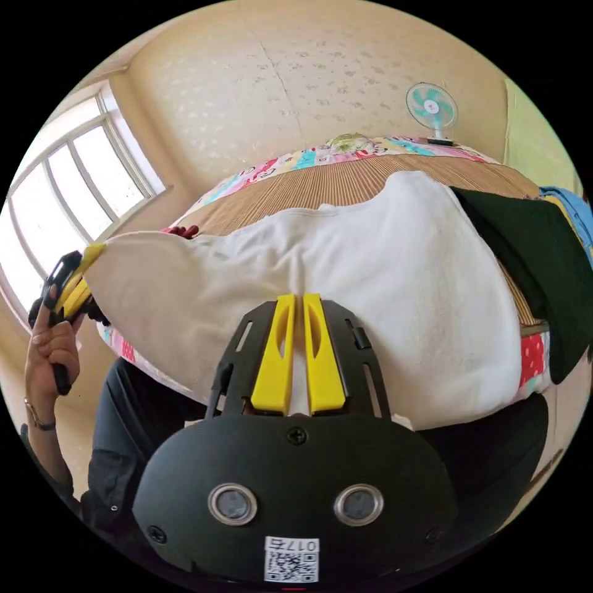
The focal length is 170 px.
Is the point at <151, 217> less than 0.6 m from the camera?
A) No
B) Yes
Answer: A
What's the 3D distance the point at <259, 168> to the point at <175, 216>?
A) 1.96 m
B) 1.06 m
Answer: B
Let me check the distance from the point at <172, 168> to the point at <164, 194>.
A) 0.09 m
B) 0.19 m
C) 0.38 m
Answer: C
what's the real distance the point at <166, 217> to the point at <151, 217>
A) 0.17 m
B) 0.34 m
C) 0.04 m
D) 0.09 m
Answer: A
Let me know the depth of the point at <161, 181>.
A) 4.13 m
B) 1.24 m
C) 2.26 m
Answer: B
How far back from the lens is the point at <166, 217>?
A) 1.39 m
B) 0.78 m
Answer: A
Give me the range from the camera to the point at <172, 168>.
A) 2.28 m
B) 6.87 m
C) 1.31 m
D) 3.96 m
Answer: C
